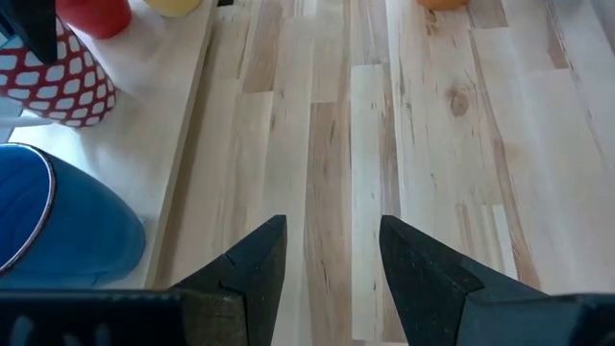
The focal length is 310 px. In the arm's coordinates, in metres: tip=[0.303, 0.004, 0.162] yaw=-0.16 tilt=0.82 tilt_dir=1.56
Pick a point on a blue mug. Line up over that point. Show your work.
Blue mug: pixel (71, 229)
Spot straight below the gripper: (355, 288)
Error right in the image ~ -0.155 m
Error up in the image ~ 0.020 m
Image right, in the arm's axes = (cos(yaw), sin(yaw)) = (cos(-0.16), sin(-0.16)) = (0.987, -0.159)
Image up, in the arm's axes = (-sin(yaw), cos(yaw)) = (0.159, 0.987)
Move = error right * image right + error up * image up = -0.155 * (0.987, -0.159) + 0.020 * (0.159, 0.987) = (-0.150, 0.044) m
Target = tip + move = (0.303, 0.004) + (-0.150, 0.044) = (0.153, 0.048) m
Distance to move = sqrt((-0.150)**2 + 0.044**2) = 0.156 m
Lined up before the move (within 0.02 m)? 0.156 >= 0.02, so no
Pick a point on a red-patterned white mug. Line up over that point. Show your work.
Red-patterned white mug: pixel (62, 89)
Spot straight below the gripper: (355, 288)
Error right in the image ~ -0.241 m
Error up in the image ~ 0.157 m
Image right, in the arm's axes = (cos(yaw), sin(yaw)) = (cos(-0.16), sin(-0.16)) = (0.987, -0.159)
Image up, in the arm's axes = (-sin(yaw), cos(yaw)) = (0.159, 0.987)
Move = error right * image right + error up * image up = -0.241 * (0.987, -0.159) + 0.157 * (0.159, 0.987) = (-0.213, 0.193) m
Target = tip + move = (0.303, 0.004) + (-0.213, 0.193) = (0.090, 0.197) m
Distance to move = sqrt((-0.213)**2 + 0.193**2) = 0.287 m
Lined up before the move (within 0.02 m)? 0.287 >= 0.02, so no
